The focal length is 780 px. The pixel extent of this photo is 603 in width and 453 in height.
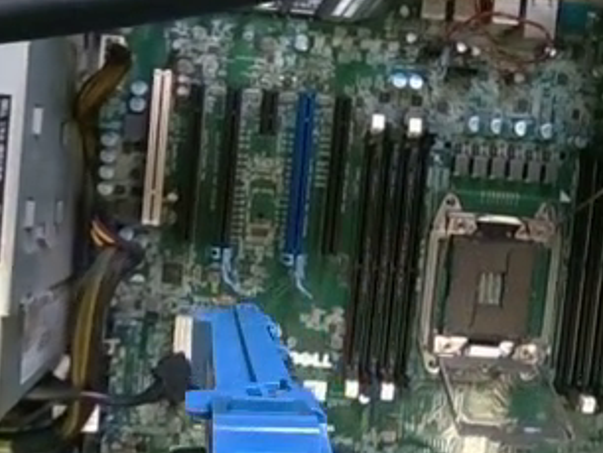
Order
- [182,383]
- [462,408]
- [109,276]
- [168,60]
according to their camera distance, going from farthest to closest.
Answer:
[462,408] → [168,60] → [182,383] → [109,276]

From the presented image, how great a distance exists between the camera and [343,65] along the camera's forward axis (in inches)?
17.88

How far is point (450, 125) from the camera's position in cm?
46.2

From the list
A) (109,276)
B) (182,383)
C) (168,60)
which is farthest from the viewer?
(168,60)

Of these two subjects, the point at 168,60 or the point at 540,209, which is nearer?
the point at 168,60

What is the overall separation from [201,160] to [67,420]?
162mm

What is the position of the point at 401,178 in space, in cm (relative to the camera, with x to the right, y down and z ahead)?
(5.5, -2.7, 45.5)

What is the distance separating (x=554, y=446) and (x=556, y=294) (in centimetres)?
9.1

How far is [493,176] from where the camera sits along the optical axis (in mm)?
460

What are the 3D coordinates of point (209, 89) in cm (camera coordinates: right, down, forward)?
(-5.3, -7.8, 44.3)

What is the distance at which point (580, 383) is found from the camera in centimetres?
47.2

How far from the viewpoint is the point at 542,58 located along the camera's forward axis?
1.530ft

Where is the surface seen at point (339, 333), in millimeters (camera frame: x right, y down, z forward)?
(22, 63, 458)

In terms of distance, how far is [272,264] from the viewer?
45.1 centimetres

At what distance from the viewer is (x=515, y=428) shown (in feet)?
1.553

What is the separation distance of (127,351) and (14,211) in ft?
0.569

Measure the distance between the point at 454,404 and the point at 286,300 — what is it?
0.117 meters

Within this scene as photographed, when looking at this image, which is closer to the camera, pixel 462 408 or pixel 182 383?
pixel 182 383

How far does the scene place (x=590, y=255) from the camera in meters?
0.472

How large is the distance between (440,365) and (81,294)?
219 mm

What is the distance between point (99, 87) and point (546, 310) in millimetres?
285

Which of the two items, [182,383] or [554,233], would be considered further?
[554,233]

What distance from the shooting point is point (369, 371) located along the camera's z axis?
45.5 centimetres
